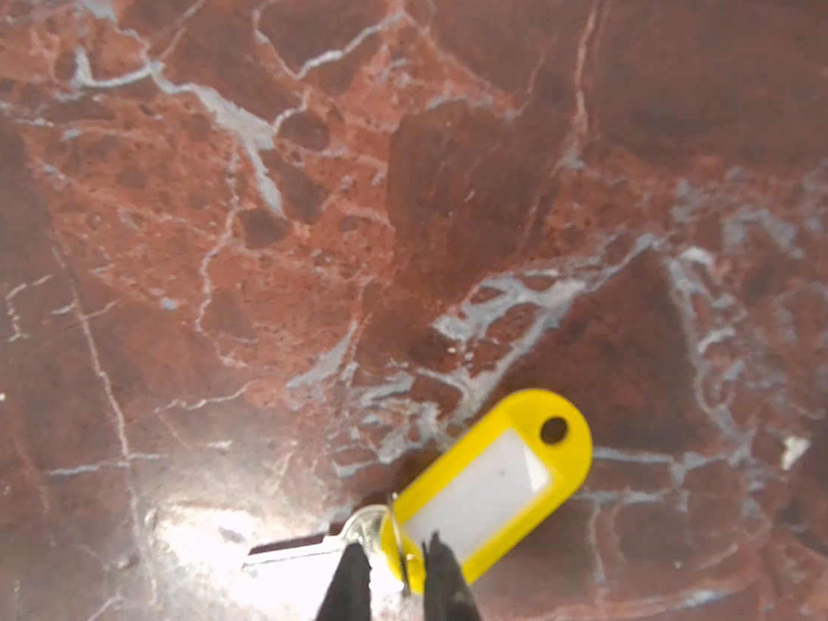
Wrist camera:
If the yellow tag seen at (496, 484) were in the middle of the frame, which direction, right or left, would the camera turn to put the small key seen at (361, 527) there instead? left
To list the yellow tag seen at (496, 484) after the small key seen at (361, 527) when naming things across the image from one edge to the other, which edge, left or right, do you begin at? left
